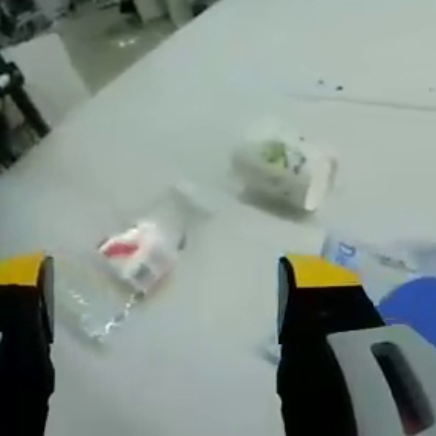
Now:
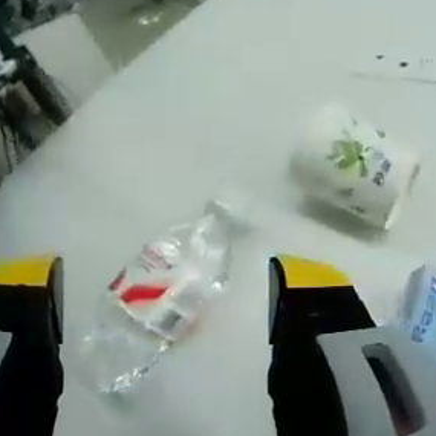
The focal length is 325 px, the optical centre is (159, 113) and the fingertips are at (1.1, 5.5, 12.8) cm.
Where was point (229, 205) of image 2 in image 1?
[185, 192]
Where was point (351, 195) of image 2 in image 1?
[277, 183]
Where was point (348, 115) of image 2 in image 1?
[279, 124]
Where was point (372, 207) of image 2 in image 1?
[293, 190]
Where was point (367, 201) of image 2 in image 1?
[290, 186]
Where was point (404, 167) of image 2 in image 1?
[321, 163]
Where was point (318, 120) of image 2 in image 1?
[255, 128]
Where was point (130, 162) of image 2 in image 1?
[107, 167]
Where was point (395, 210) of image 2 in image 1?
[313, 193]
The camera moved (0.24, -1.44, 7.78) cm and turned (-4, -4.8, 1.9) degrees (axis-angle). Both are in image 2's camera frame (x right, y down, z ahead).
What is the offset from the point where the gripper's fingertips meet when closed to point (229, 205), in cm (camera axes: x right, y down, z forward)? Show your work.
Same point in image 1: (185, 192)
Lens distortion: too large to triangulate
Estimated depth ≈ 22.2 cm
Right of the camera ≈ 5.0 cm
Down from the camera ≈ 6.6 cm
From the fingertips = (right, down, depth) − fingertips = (5.0, 6.6, 22.2) − (1.1, 5.5, 12.8) = (3.9, 1.1, 9.4) cm
Between the fingers? no
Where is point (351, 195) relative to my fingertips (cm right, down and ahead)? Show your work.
Same point in image 1: (277, 183)
Lens distortion: too large to triangulate
Estimated depth ≈ 17.4 cm
Right of the camera ≈ 12.1 cm
Down from the camera ≈ 5.1 cm
From the fingertips = (right, down, depth) − fingertips = (12.1, 5.1, 17.4) − (1.1, 5.5, 12.8) = (11.0, -0.4, 4.6) cm
Between the fingers? no
